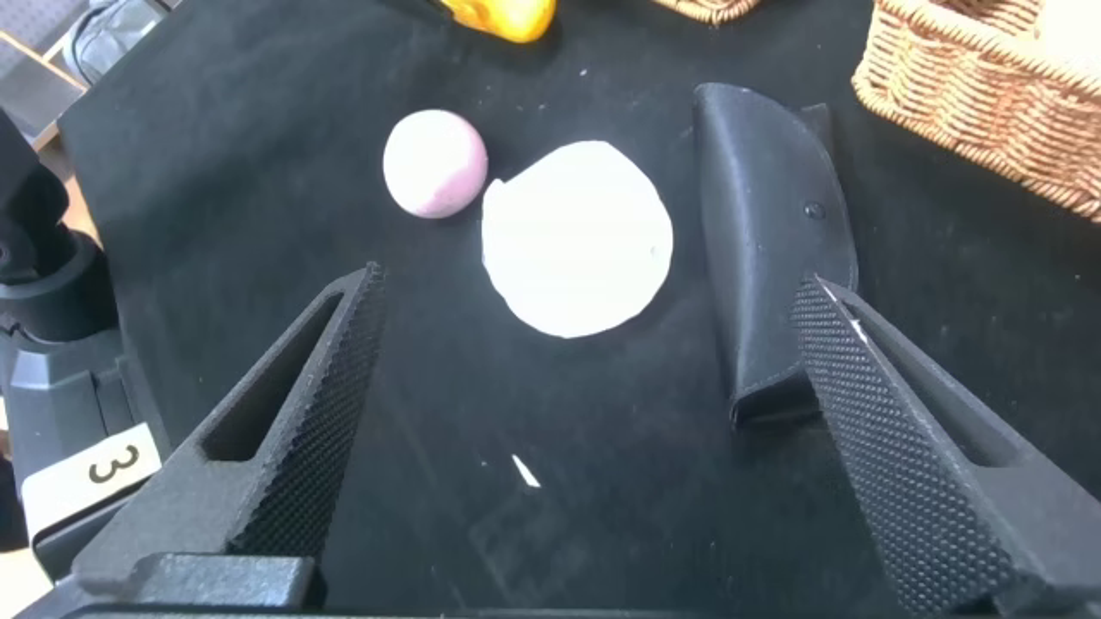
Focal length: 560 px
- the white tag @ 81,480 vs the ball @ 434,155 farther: the white tag
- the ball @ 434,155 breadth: 6.5cm
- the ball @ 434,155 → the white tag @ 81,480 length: 37.4cm
